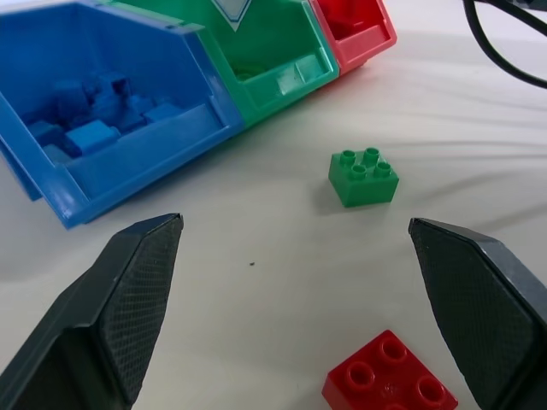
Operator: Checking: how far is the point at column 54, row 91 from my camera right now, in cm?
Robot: The camera is separated from the point at column 54, row 91 by 24.4 cm.
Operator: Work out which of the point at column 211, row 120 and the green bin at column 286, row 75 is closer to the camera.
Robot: Between the point at column 211, row 120 and the green bin at column 286, row 75, the lens is nearest to the point at column 211, row 120.
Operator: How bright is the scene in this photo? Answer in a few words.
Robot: Brightly lit
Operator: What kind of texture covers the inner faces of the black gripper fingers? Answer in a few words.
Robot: A fine grid of small bumps
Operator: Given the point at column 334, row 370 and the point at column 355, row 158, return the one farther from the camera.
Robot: Comparing the point at column 334, row 370 with the point at column 355, row 158, the object at greater depth is the point at column 355, row 158.
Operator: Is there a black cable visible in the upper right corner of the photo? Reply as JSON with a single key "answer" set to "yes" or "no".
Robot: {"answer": "yes"}
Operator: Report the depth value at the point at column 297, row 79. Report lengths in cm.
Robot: In this image, the depth of the point at column 297, row 79 is roughly 26.3 cm.
